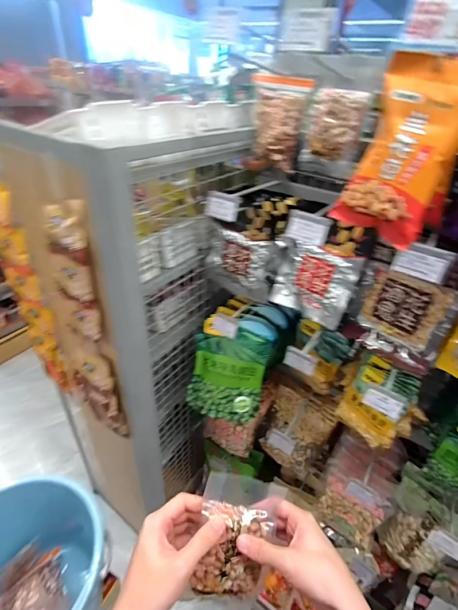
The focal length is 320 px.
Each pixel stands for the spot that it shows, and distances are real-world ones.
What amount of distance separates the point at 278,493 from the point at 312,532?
5.2 centimetres

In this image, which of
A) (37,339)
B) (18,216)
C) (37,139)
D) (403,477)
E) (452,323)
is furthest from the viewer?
(37,339)

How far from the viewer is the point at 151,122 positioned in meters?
0.533

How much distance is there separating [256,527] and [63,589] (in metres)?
0.637

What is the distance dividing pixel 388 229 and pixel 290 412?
666mm

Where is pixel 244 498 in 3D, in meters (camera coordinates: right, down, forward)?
(0.018, 0.226, 0.376)

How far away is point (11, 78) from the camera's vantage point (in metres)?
1.758

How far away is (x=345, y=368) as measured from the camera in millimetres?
755

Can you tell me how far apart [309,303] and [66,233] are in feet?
1.553

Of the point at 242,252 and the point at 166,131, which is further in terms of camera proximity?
the point at 242,252

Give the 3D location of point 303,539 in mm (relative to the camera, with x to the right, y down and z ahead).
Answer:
(80, 252, 346)

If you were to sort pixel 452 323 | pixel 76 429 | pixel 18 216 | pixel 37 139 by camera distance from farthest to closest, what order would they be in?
1. pixel 76 429
2. pixel 18 216
3. pixel 452 323
4. pixel 37 139

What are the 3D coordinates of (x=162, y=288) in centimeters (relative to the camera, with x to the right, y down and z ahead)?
(-14.5, -3.5, 69.8)

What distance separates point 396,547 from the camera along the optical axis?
804mm

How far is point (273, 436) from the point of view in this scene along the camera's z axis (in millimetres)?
792

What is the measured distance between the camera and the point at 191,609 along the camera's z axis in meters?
1.232

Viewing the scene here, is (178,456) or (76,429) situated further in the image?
(76,429)

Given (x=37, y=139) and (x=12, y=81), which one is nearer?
(x=37, y=139)

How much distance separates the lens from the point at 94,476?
1.353 meters

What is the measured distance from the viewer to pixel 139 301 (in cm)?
58.4

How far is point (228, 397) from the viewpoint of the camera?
75.6cm

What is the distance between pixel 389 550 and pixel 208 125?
1100 millimetres

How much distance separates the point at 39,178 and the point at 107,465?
3.504ft
